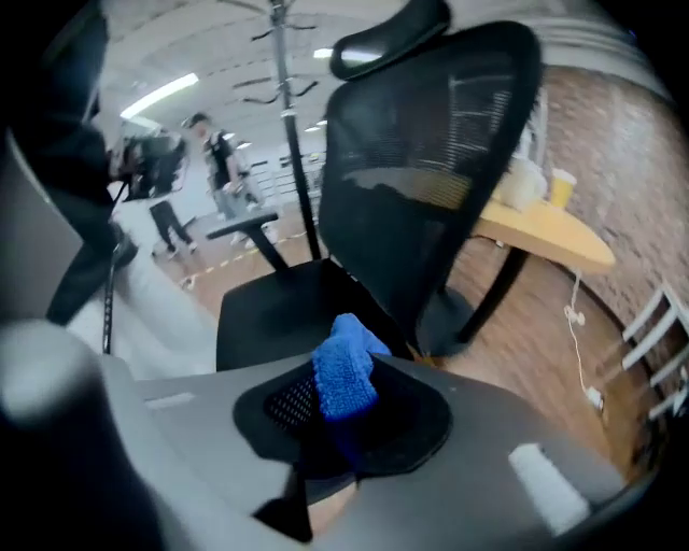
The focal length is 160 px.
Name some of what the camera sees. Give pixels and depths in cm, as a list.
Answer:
- small fuzzy blue cloth [346,371]: 7.9 cm

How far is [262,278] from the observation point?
0.557 meters

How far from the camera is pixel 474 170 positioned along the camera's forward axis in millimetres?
133

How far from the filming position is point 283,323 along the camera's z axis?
1.364 feet

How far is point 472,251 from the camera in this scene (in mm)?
1410

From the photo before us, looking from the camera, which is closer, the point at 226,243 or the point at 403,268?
the point at 403,268

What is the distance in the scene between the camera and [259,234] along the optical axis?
499 mm

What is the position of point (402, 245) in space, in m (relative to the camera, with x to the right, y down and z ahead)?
(0.087, -0.042, 0.251)

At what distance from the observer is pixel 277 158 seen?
216.6cm

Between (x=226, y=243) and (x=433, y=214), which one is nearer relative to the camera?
(x=433, y=214)

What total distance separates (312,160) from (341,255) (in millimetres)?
2912

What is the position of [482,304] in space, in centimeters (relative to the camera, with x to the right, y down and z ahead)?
(60.0, 14.3, 59.2)

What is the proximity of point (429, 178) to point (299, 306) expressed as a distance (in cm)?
43.1

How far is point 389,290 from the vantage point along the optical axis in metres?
0.296

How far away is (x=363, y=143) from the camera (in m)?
0.282

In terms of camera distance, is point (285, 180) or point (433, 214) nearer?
point (433, 214)

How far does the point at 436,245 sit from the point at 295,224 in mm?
2245

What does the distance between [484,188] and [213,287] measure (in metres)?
1.770
